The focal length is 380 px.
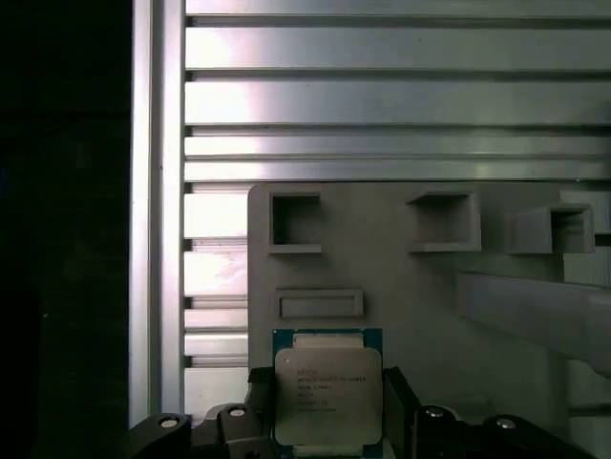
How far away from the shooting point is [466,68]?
10.68 inches

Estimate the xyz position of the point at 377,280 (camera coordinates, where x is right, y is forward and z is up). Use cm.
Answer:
(5.0, 25.7, -3.2)

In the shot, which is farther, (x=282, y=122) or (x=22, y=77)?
(x=22, y=77)

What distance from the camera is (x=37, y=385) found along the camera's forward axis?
3.453 ft

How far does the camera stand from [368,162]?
267 mm

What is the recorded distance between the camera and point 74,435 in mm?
1051

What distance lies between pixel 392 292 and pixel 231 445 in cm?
18.2

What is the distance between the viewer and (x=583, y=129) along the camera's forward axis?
27.2 centimetres

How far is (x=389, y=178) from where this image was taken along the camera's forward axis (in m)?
0.267

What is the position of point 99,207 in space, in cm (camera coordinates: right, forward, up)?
(-58.5, 108.0, 7.5)

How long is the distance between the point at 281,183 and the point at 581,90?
0.229 meters

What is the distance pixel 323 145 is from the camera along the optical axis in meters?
0.267

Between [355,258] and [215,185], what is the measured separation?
0.110 meters

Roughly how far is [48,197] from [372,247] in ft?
3.740

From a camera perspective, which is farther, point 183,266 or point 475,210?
point 183,266

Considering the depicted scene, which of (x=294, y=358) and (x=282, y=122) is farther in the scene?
(x=282, y=122)

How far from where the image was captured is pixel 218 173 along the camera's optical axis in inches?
10.42

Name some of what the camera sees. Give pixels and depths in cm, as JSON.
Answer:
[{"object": "grey fixture", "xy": [430, 288], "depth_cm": 25.7}, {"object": "cpu", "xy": [326, 392], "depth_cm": 14.7}]
